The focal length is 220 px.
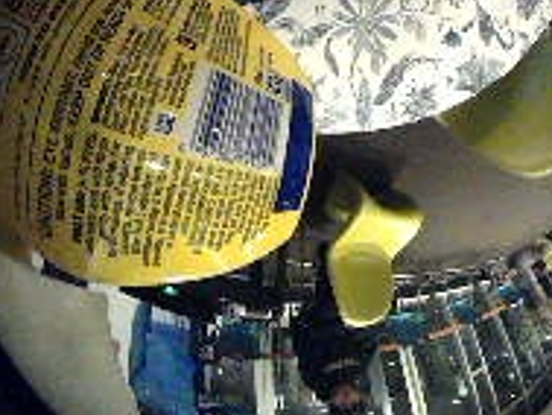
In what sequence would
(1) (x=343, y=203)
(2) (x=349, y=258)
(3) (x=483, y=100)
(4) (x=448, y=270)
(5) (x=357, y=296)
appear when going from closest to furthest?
1. (3) (x=483, y=100)
2. (5) (x=357, y=296)
3. (2) (x=349, y=258)
4. (1) (x=343, y=203)
5. (4) (x=448, y=270)

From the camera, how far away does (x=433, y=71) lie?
0.801ft

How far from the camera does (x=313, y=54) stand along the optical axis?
0.863 ft

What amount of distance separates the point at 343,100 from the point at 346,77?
42 mm

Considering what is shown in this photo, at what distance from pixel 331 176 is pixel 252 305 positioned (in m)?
0.978

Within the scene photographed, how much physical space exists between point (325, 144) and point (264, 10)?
117.0 centimetres

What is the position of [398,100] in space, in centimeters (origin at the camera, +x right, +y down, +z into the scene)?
(20.4, -17.4, 29.9)

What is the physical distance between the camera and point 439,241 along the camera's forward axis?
218.5 cm

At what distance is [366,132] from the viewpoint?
4.006 ft

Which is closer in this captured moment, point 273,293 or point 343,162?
point 273,293

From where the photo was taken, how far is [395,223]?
46.33 inches

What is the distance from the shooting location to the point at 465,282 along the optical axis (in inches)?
111.02

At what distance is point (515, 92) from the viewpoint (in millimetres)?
318

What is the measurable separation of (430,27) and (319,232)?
1979mm

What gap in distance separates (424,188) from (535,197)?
195.1 cm

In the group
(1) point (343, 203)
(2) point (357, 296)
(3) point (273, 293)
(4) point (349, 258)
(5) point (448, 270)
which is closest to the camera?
(3) point (273, 293)

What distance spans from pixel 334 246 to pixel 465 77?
1.207 metres

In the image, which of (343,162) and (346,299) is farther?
(343,162)

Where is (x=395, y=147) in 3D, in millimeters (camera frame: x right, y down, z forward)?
(776, -364, 1253)

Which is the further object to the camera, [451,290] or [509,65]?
[451,290]

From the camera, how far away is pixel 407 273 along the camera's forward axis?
9.103 ft

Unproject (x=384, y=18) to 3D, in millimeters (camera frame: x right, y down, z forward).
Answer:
(137, -255, 200)

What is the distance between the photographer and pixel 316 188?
164.4cm
